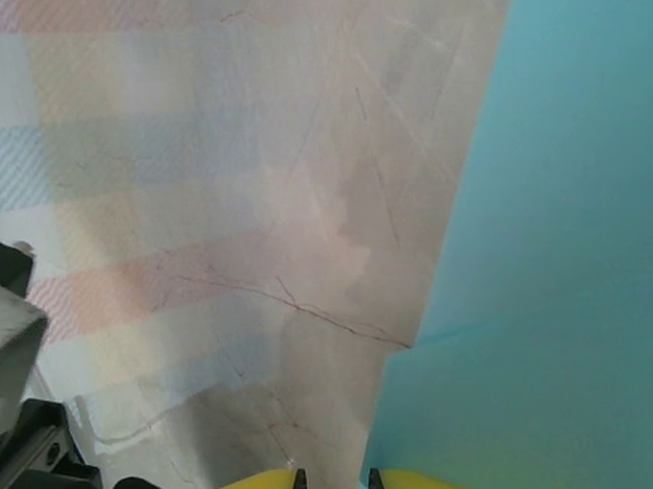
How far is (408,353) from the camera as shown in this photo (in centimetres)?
8.6

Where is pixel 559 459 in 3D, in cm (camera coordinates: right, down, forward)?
(2.7, 2.5, 6.6)

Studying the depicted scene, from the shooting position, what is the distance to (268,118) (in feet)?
0.343

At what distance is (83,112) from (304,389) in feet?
0.452

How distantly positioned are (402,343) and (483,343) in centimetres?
1.7

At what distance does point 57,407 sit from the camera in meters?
0.157

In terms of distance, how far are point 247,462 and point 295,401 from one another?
0.137ft

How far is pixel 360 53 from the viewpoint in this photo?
8.1cm

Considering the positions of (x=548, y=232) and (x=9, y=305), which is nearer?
(x=548, y=232)

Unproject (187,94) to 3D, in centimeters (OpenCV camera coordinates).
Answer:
(-3.0, -3.3, 13.0)

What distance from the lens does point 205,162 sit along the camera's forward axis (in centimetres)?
13.0

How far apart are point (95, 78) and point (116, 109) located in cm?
1.8

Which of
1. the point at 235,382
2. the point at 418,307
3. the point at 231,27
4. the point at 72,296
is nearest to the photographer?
the point at 418,307

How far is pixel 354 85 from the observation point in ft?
0.276

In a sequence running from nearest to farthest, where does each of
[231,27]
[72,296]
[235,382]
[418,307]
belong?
[418,307] → [231,27] → [235,382] → [72,296]

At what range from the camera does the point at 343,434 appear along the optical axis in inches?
4.26

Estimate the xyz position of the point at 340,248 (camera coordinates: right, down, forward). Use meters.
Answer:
(0.002, 0.001, 0.095)

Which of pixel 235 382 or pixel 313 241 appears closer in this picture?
pixel 313 241

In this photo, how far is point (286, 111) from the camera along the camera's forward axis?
0.099 meters

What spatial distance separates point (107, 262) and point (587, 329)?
0.198 metres

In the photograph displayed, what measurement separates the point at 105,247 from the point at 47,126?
0.072 m

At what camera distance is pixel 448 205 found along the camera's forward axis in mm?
74
